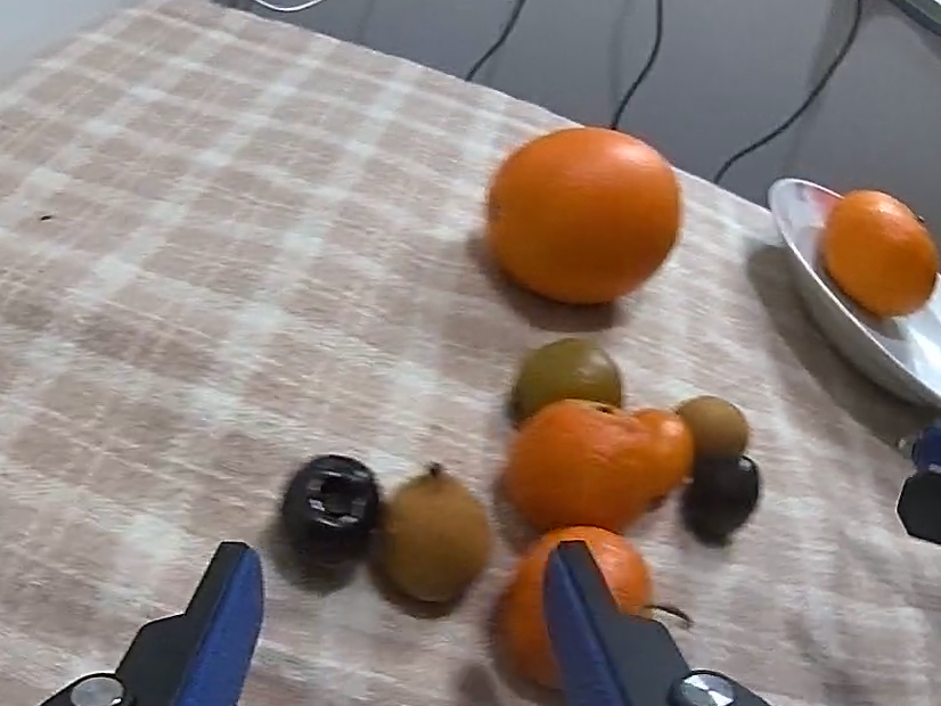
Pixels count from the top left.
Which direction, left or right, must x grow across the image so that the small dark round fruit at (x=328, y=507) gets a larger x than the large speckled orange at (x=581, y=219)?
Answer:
left
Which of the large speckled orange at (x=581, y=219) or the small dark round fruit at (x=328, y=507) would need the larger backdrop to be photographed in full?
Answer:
the large speckled orange
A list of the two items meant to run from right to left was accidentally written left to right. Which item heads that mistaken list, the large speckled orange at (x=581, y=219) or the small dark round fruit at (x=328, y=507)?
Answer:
the small dark round fruit
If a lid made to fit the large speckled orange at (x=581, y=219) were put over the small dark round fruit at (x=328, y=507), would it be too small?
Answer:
no
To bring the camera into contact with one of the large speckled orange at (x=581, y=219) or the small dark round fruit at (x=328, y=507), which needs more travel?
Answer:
the large speckled orange
